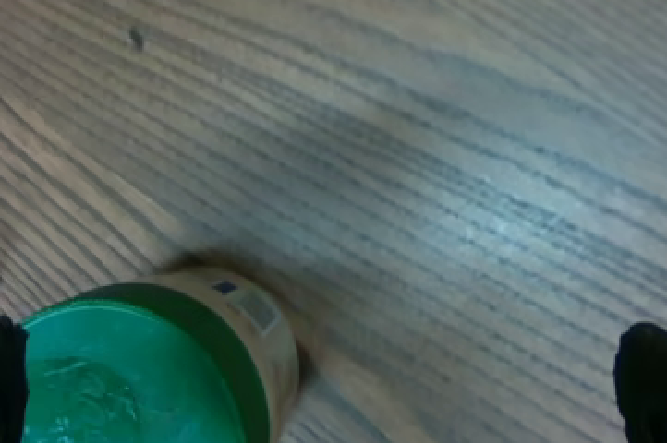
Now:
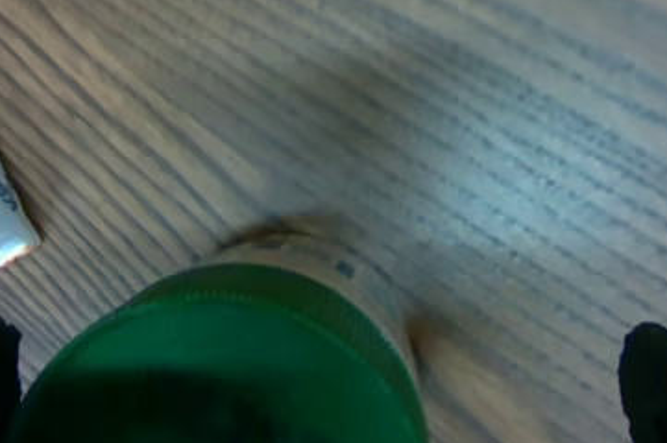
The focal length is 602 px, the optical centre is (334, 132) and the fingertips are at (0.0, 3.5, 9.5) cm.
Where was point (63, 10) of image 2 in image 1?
[13, 94]
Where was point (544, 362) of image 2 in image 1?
[413, 362]
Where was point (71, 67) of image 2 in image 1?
[20, 141]
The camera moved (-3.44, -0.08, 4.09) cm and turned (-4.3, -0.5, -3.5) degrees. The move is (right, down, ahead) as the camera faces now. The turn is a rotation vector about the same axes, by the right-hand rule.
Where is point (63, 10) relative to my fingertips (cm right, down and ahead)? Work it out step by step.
Match in image 1: (13, 94)
Lens distortion: small
Corrected for the turn = (13, 94) rotated by (4.3, 0.5, 3.5) degrees = (21, 29)
Parallax in x = 21 - 63 = -42 px
Pixels from centre = 21 - 334 = -313 px
Depth = (focal length × move right - pixels from centre × move ahead) / parallax = (602 × (-3.44) - (-313) × 4.09) / (-42) = (-2070.88 - (-1280.17)) / (-42) = -790.71 / (-42) = 18.8 cm
Right of the camera = (x - centre x) × depth / focal length = (63 - 334) × 18.8 / 602 = -8.5 cm
Down from the camera = (y - centre y) × depth / focal length = (10 - 132) × 18.8 / 602 = -3.8 cm
From the fingertips = (right, down, depth) - fingertips = (-8.5, -3.8, 18.8) - (0.0, 3.5, 9.5) = (-8.5, -7.3, 9.3) cm
Would closing now pinch that exact spot? no
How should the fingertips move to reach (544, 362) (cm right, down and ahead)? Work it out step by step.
Match in image 1: (413, 362)
Lens distortion: small
Corrected for the turn = (413, 362) rotated by (4.3, 0.5, 3.5) degrees = (404, 316)
Parallax in x = 404 - 544 = -140 px
Pixels from centre = 404 - 334 = 70 px
Depth = (focal length × move right - pixels from centre × move ahead) / parallax = (602 × (-3.44) - 70 × 4.09) / (-140) = (-2070.88 - 286.3) / (-140) = -2357.18 / (-140) = 16.8 cm
Right of the camera = (x - centre x) × depth / focal length = (544 - 334) × 16.8 / 602 = 5.9 cm
Down from the camera = (y - centre y) × depth / focal length = (362 - 132) × 16.8 / 602 = 6.4 cm
From the fingertips = (right, down, depth) - fingertips = (5.9, 6.4, 16.8) - (0.0, 3.5, 9.5) = (5.9, 2.9, 7.3) cm
Would closing now pinch that exact spot? no
